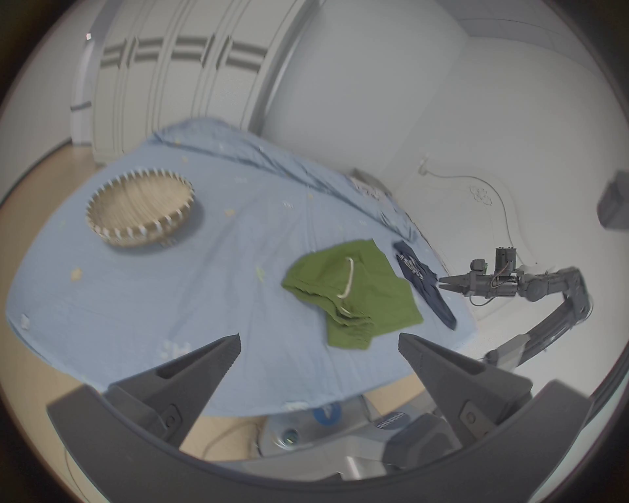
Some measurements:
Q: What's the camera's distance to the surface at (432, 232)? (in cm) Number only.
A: 122.5
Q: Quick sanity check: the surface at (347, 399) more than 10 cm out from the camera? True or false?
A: true
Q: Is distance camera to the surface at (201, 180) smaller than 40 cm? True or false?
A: false
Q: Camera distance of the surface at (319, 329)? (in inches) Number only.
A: 14.1
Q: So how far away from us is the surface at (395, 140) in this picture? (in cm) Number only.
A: 170.7
